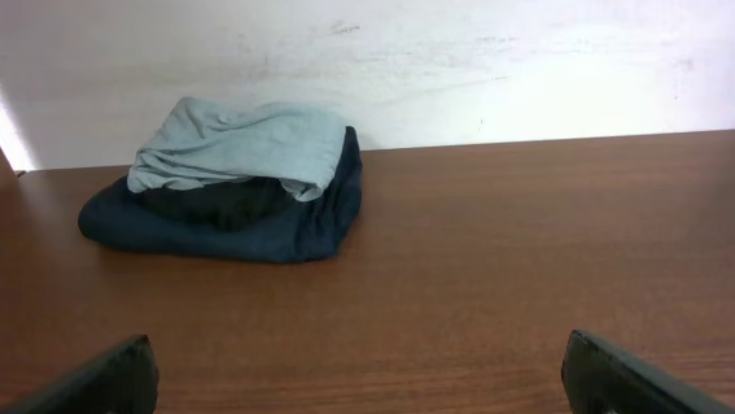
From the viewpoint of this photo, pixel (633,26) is 21.1 inches away.
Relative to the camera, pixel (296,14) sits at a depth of 21.1 inches.
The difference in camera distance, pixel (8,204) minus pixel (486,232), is 5.2 inches.
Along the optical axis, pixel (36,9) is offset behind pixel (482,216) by 3.3 inches.
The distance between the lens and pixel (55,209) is 21.0 inches.
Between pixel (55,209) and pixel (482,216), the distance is 21.0 inches.
